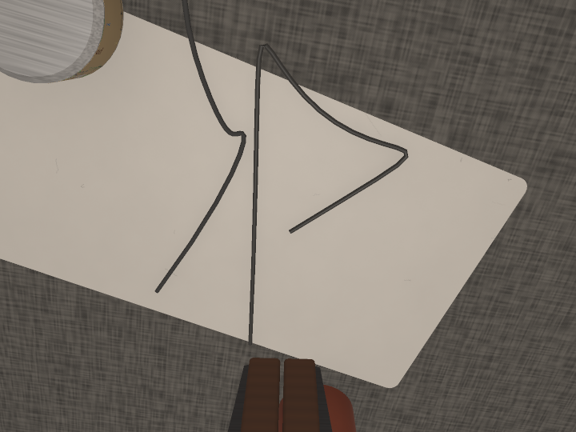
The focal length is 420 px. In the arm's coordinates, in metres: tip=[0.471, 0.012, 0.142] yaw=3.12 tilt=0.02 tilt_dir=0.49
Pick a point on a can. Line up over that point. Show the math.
Can: at (58, 38)
Going straight down, the gripper lands at: (294, 149)
Gap right in the picture ≈ -0.128 m
Gap up in the picture ≈ 0.065 m
Picture right, in the arm's axes = (cos(yaw), sin(yaw)) = (cos(3.12), sin(3.12)) = (-1.000, 0.022)
Picture up, in the arm's axes = (-sin(yaw), cos(yaw)) = (-0.022, -1.000)
Move = gap right × picture right + gap up × picture up = -0.128 × (-1.000, 0.022) + 0.065 × (-0.022, -1.000) = (0.127, -0.068) m
Goal = tip + move = (0.471, 0.012) + (0.127, -0.068) = (0.598, -0.056) m
Distance to move = √(0.127² + (-0.068)²) = 0.144 m
Lined up before the move (within 0.02 m)? 0.144 ≥ 0.02, so no
